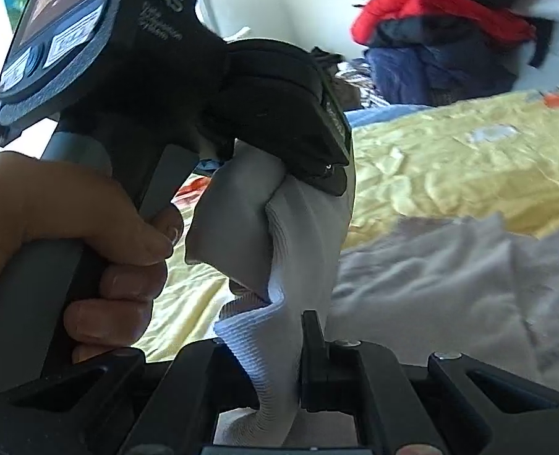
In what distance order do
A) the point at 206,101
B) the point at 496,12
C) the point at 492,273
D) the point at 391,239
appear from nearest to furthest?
the point at 206,101 < the point at 492,273 < the point at 391,239 < the point at 496,12

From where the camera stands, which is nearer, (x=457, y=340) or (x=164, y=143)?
(x=164, y=143)

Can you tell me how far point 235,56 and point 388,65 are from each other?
149.4 centimetres

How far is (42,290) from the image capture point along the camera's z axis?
132mm

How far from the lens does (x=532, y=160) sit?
1.329ft

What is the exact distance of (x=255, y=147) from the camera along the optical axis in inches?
7.43

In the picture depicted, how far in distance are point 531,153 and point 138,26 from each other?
1.391 feet

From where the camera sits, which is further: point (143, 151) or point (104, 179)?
point (143, 151)

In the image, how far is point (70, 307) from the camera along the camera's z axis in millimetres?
141

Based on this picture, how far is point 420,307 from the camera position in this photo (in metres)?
0.247

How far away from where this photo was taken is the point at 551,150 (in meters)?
0.410

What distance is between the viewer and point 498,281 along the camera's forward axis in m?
0.232

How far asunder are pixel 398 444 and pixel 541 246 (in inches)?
8.92

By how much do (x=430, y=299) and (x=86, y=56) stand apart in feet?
0.694

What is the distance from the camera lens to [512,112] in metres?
0.563

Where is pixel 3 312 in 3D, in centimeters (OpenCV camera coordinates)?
(-8.7, 2.7, 12.5)

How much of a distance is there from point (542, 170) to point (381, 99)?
53.00 inches

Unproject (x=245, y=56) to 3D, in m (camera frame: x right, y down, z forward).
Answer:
(-0.013, -0.063, 0.161)

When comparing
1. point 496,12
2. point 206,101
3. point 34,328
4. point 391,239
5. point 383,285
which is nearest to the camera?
point 34,328

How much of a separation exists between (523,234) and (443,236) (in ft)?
0.193

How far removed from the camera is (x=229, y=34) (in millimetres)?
2636

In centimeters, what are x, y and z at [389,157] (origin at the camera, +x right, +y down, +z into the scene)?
(13.9, -8.7, 56.4)

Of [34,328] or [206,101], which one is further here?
[206,101]
